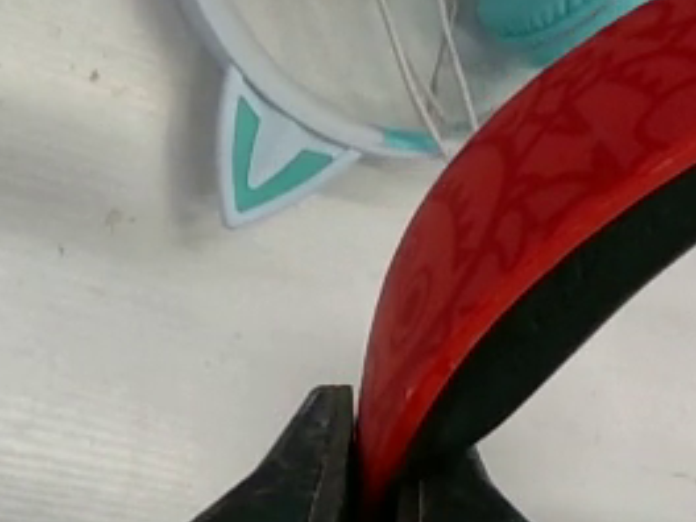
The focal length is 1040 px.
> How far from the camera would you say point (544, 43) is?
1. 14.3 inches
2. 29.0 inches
1
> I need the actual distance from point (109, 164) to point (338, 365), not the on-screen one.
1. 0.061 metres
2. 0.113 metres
2
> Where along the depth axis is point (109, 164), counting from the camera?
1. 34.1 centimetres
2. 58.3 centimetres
1
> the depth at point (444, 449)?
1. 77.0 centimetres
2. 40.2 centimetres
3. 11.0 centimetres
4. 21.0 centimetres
3
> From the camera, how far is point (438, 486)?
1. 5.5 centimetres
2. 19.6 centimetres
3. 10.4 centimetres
3
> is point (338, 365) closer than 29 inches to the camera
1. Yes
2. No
1
